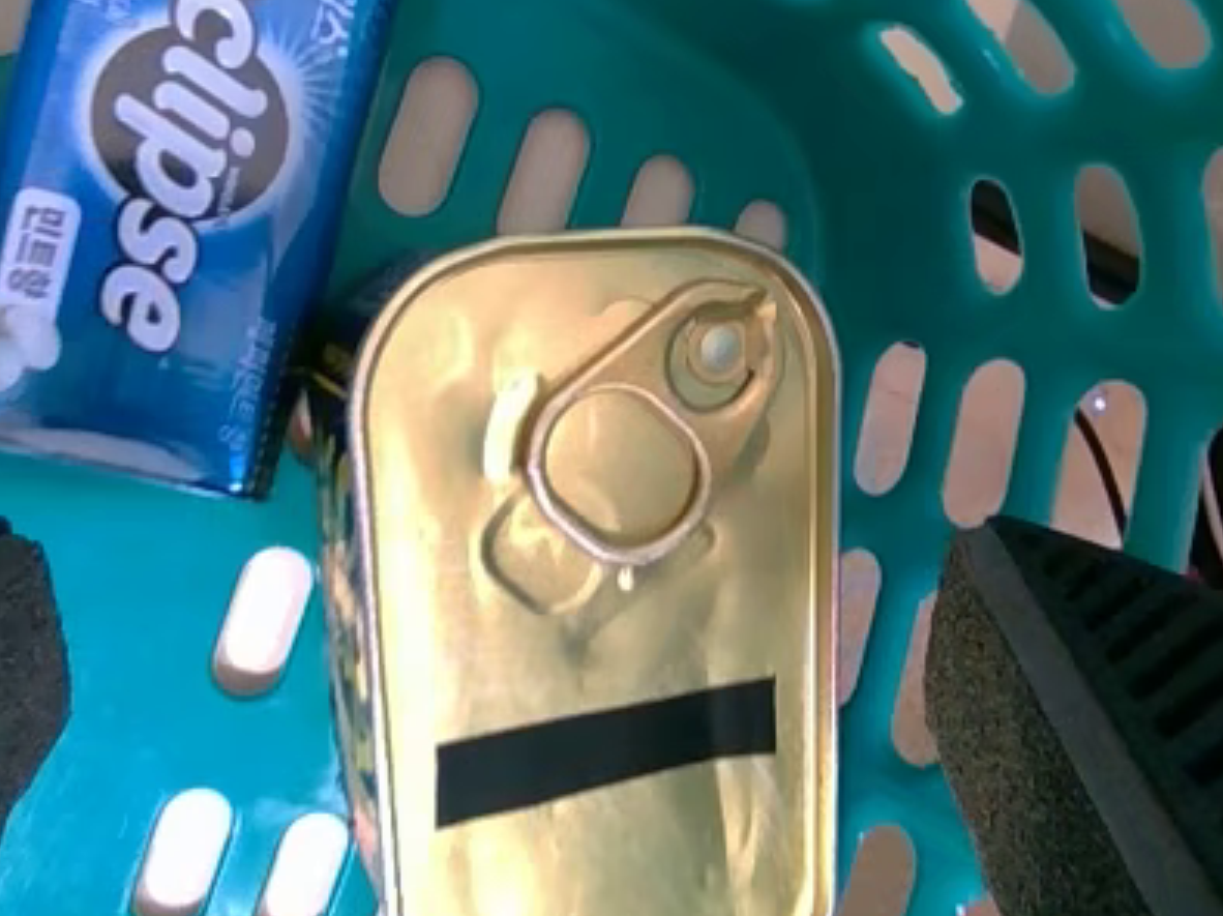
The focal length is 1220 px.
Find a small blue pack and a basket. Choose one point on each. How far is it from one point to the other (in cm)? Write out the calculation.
Small blue pack: pixel (200, 48), depth ≈ 13.2 cm
Basket: pixel (814, 45), depth ≈ 16.3 cm
Gap across the image ≈ 7.4 cm
Depth gap = 16.3 - 13.2 = 3.1 cm
Total distance = sqrt(gap across the image^2 + depth gap^2) = sqrt(7.4^2 + 3.1^2) = 8.0 cm
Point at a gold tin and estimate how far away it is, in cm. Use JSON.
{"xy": [594, 464], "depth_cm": 13.2}
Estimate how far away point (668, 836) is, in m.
0.144
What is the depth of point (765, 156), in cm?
18.2
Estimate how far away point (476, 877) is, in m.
0.136
